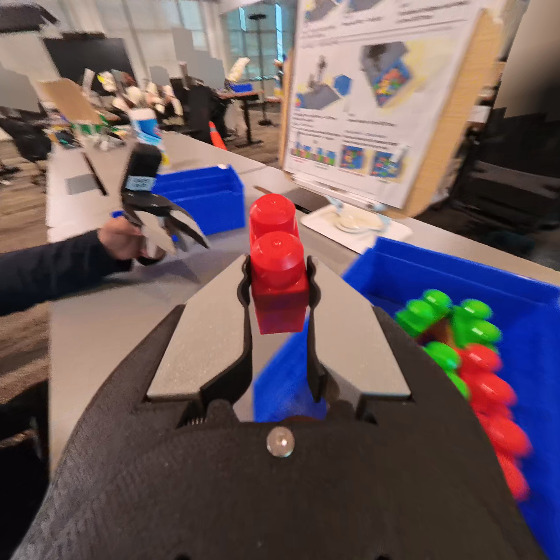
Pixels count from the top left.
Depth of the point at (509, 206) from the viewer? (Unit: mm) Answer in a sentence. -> The camera's distance to the point at (509, 206) comes out to 1381 mm.
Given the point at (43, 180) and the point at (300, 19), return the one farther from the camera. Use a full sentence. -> Of the two, the point at (43, 180) and the point at (300, 19), the farther is the point at (43, 180).
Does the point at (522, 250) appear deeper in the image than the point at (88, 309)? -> yes
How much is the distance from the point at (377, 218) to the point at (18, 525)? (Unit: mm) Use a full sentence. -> As the crow flies, the point at (377, 218) to the point at (18, 525) is 801 mm.
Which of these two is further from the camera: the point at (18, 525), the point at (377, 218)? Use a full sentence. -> Ranking the point at (18, 525) and the point at (377, 218) by depth, the farther comes out as the point at (377, 218).
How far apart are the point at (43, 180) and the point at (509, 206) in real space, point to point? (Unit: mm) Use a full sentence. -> distance from the point at (43, 180) to the point at (509, 206) is roughly 5345 mm
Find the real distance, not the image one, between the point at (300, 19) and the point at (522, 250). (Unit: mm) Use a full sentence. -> Going straight from the point at (300, 19) to the point at (522, 250) covers 2027 mm.
